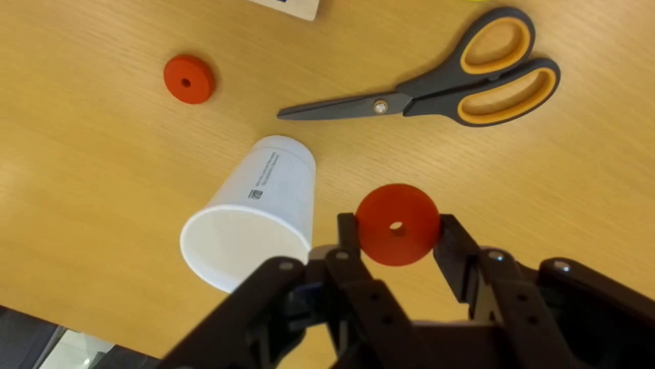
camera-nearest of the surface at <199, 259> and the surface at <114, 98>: the surface at <199, 259>
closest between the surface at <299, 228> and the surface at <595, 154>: the surface at <299, 228>
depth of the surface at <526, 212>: 13.1 inches
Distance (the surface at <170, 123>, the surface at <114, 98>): 1.9 inches
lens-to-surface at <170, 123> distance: 12.5 inches
